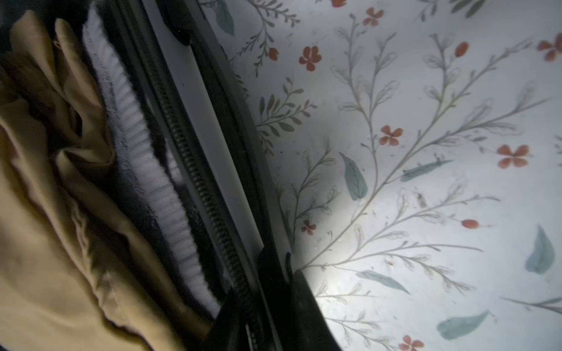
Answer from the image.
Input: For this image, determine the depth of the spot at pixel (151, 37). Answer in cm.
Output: Maybe 7.2 centimetres.
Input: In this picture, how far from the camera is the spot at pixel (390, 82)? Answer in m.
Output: 0.132 metres or so.
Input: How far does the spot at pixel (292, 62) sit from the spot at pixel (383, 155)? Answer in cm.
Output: ~9.5 centimetres
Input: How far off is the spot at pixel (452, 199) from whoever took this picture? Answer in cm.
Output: I'd say 12.5 centimetres.
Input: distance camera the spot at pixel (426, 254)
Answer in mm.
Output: 132 millimetres or so.
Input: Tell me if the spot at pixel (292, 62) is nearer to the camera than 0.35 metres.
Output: Yes.
